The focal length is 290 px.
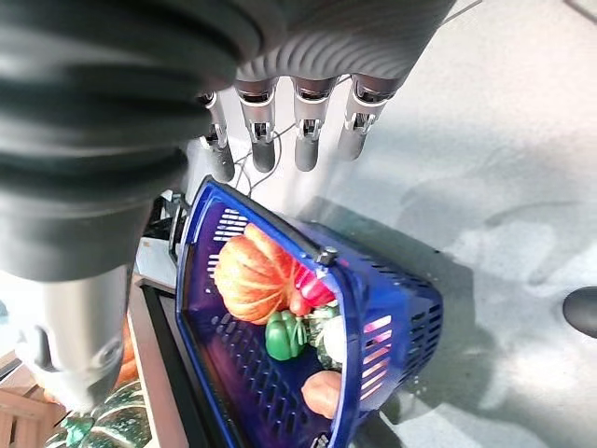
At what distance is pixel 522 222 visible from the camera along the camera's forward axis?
49.4 centimetres

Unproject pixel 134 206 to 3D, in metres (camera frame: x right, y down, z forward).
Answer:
(-0.031, -0.006, 0.062)

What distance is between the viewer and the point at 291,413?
1.556 feet

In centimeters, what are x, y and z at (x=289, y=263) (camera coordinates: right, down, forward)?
(1.1, 5.2, 58.1)

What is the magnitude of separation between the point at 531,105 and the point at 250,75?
59.1cm

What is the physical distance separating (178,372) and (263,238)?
28.0 centimetres

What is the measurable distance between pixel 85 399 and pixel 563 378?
2.138 feet

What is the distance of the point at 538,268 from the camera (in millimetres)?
479

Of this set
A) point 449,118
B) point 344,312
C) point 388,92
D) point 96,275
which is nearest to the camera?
point 96,275

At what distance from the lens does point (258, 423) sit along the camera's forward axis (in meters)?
0.453

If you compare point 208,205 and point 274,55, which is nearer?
point 274,55

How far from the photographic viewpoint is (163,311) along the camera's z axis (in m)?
0.671

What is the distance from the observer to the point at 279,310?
0.612 metres

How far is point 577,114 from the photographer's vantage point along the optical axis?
1.450 feet

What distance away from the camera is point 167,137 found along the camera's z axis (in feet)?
0.200

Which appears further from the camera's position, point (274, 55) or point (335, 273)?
point (335, 273)

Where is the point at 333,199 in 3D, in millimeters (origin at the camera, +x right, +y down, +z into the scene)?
(134, -103, 812)

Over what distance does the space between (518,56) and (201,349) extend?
757 millimetres

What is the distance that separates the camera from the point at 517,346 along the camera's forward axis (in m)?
0.510

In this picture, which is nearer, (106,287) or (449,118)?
(106,287)

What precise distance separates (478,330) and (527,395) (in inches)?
4.62

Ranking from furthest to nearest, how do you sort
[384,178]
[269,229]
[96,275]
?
[384,178]
[269,229]
[96,275]

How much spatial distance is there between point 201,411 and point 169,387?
0.066 m
